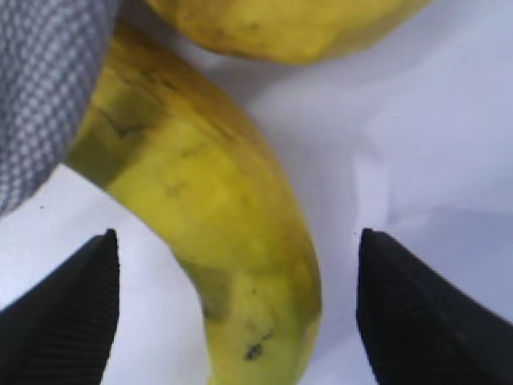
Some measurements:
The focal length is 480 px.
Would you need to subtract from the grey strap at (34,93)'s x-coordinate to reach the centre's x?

no

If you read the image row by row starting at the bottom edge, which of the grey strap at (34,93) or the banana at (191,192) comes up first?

the banana

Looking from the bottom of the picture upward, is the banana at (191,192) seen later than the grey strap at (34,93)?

no

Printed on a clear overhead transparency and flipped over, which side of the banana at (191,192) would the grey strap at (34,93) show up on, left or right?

right

